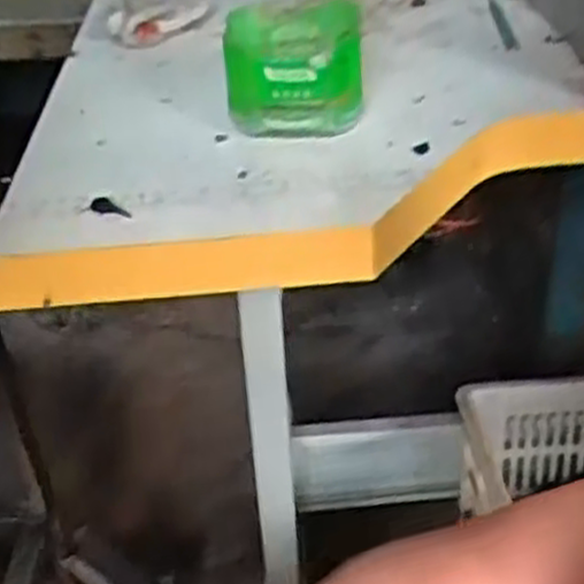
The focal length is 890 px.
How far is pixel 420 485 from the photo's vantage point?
119.6 cm

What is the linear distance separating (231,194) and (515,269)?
1188 mm

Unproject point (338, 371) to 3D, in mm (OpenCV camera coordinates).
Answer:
(91, 156, 1720)

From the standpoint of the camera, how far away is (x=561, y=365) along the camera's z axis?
1668 mm

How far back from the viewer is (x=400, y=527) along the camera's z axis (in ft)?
3.924

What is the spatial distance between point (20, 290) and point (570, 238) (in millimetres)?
1254

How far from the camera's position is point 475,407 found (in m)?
1.028

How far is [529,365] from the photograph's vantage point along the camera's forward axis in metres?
1.673

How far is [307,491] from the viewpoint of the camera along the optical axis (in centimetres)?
114.1

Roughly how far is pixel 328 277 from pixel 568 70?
0.917ft

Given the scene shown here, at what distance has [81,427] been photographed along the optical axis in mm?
1713

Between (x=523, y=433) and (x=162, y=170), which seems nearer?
(x=162, y=170)

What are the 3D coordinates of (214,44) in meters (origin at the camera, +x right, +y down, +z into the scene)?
(-0.067, -0.215, 0.804)

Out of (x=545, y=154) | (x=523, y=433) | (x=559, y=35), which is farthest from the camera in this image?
(x=523, y=433)

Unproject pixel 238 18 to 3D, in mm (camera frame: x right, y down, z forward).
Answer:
(-35, -178, 607)

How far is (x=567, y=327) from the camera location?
1.659 meters

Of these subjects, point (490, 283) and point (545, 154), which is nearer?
point (545, 154)

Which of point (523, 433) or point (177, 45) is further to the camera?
point (523, 433)

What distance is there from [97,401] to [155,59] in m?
1.033

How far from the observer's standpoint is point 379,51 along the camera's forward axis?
72.5 cm

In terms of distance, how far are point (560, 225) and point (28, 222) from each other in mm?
1217

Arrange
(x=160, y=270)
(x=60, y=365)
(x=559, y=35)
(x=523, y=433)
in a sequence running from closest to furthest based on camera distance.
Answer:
(x=160, y=270) < (x=559, y=35) < (x=523, y=433) < (x=60, y=365)
